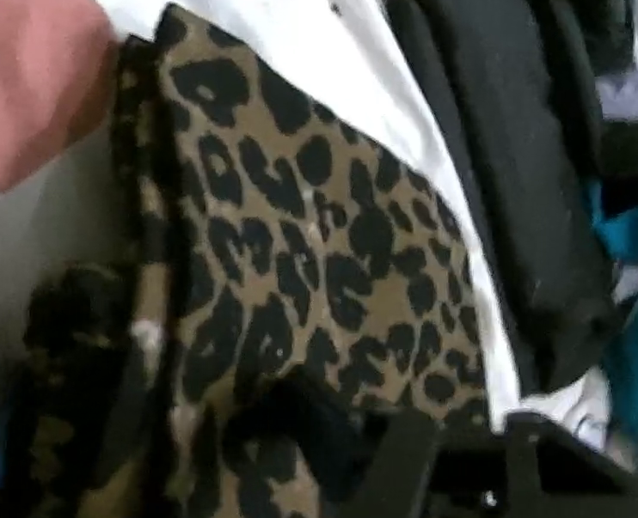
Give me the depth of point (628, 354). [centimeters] 50.7 centimeters.
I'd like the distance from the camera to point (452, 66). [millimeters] Roughly 366 millimeters.
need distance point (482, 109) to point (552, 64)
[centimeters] It comes to 19.2 centimeters.
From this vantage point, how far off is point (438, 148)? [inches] Roughly 13.2 inches.
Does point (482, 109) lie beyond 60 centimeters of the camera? no
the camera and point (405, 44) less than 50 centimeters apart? yes
